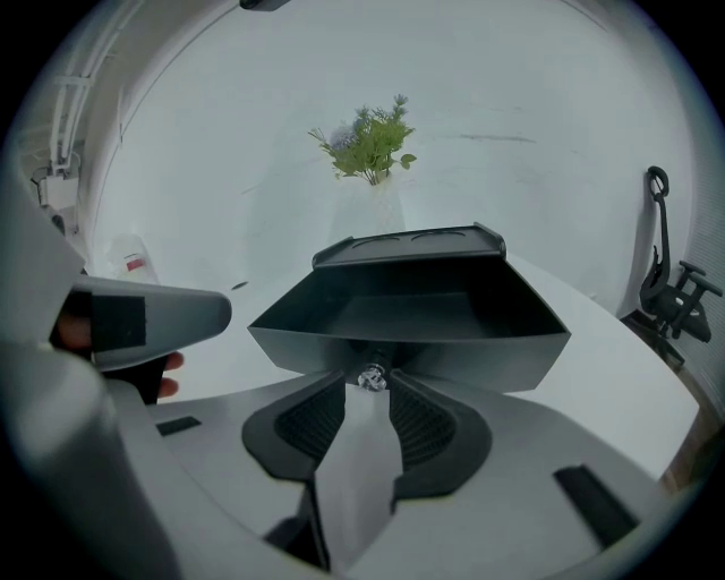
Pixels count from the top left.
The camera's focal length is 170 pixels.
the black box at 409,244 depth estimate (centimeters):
21.2
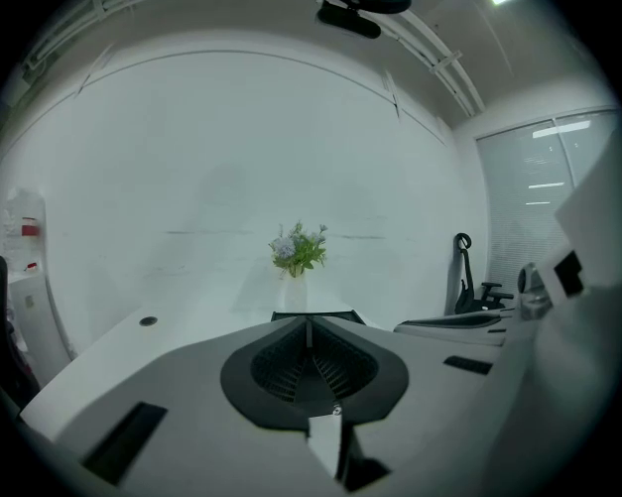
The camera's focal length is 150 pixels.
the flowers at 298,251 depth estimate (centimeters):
36.6
